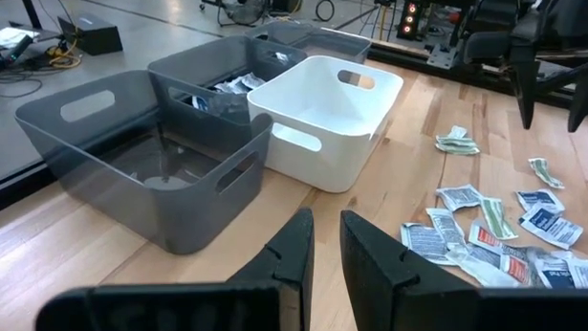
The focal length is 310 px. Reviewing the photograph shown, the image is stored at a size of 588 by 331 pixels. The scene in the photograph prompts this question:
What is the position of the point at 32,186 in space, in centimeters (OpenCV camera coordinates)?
(-25.8, 2.0, 30.7)

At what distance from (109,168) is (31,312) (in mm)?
115

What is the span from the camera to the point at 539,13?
29.0 cm

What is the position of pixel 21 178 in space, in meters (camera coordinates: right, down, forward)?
(-0.262, 0.012, 0.300)

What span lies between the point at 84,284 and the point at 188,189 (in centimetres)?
11.5

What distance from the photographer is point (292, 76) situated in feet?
1.382

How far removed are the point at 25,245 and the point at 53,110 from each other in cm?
12.8

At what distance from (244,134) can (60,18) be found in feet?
11.023

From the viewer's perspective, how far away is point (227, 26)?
3.465 metres

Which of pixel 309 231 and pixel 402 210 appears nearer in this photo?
pixel 309 231

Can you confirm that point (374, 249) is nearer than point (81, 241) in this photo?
Yes

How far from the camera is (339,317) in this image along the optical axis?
0.236m

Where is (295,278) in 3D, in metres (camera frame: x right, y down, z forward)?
(0.000, 0.022, 0.061)

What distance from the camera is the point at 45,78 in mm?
2363

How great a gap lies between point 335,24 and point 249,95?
348.6 cm

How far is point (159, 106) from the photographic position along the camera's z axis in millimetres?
395

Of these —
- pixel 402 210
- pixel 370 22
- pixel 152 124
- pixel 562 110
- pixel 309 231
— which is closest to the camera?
pixel 309 231

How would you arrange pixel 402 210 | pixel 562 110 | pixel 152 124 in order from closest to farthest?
pixel 402 210, pixel 152 124, pixel 562 110

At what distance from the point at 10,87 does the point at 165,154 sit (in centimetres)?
268.1

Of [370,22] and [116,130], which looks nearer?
[116,130]

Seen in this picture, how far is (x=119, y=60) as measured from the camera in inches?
105.58

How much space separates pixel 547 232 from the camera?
13.00 inches

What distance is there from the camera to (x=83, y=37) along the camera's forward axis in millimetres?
2638
